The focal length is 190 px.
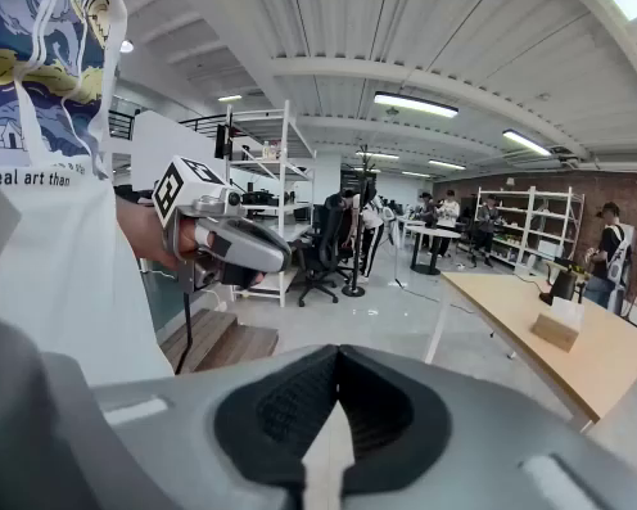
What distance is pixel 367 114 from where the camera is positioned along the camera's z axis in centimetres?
326.0

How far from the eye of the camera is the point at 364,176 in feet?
6.391

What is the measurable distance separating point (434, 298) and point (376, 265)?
1.244 metres

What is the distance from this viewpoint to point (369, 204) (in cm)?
230.3

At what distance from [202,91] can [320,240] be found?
3.391 metres

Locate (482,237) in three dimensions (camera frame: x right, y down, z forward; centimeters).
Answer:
(410.3, -44.1, 390.7)

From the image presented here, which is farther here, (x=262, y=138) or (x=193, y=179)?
(x=262, y=138)

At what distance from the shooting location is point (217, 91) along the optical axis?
256.0cm

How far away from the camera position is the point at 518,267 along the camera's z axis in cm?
257.5

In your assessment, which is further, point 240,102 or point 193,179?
point 240,102

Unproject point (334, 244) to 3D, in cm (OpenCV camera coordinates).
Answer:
(16.7, -10.7, 202.2)

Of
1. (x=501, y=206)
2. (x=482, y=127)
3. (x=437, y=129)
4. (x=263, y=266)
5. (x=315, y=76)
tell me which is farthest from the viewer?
(x=501, y=206)

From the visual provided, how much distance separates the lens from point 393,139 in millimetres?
4220

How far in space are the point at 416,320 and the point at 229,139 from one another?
259.6 centimetres

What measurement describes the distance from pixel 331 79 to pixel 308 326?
3.198 meters

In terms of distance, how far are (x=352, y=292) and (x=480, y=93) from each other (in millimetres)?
3175

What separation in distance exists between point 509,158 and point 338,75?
14.818ft

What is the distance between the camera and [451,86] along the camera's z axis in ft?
5.324

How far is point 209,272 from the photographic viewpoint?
232 mm

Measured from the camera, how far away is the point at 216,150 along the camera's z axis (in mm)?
1631

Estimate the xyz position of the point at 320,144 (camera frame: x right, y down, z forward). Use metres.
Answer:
(0.009, -2.930, 4.739)

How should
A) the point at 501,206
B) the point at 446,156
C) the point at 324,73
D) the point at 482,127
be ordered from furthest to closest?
the point at 446,156 → the point at 501,206 → the point at 482,127 → the point at 324,73

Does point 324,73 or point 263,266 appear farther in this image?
point 324,73
